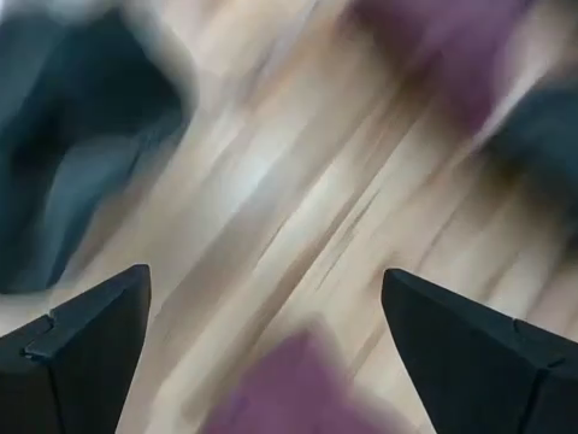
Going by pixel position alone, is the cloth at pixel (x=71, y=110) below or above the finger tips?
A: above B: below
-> A
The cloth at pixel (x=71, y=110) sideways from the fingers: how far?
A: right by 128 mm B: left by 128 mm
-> B
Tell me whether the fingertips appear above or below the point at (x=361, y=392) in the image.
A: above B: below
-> A
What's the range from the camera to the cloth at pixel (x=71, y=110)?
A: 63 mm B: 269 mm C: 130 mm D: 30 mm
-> B
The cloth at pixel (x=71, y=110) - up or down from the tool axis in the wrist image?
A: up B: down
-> A
